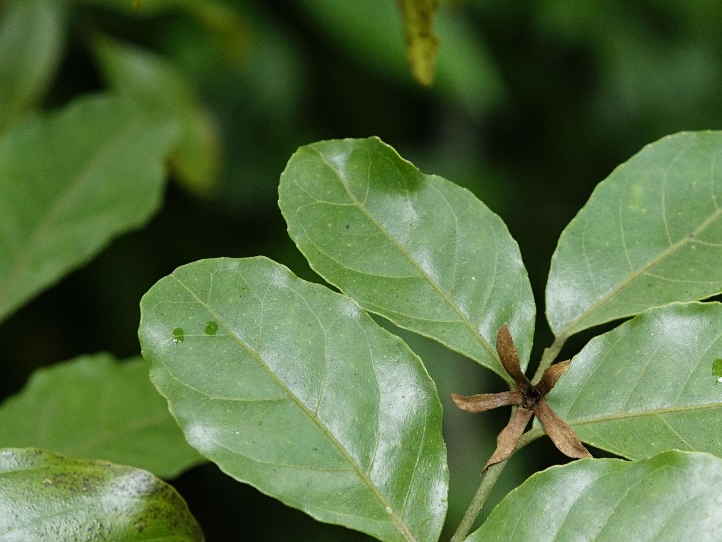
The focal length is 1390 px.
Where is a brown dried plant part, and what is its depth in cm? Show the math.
Location: (524, 405)
Edges: (494, 343), (569, 457)
Apparent size = sqrt((569 - 494)^2 + (457 - 343)^2) = 136 px
Physical size ≈ 2.4 cm
Depth = focal length * physical size / apparent size = 1390 * 2.4 / 136 = 24.5 cm
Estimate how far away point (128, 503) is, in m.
0.239
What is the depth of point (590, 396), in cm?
24.3
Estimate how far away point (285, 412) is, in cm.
23.0
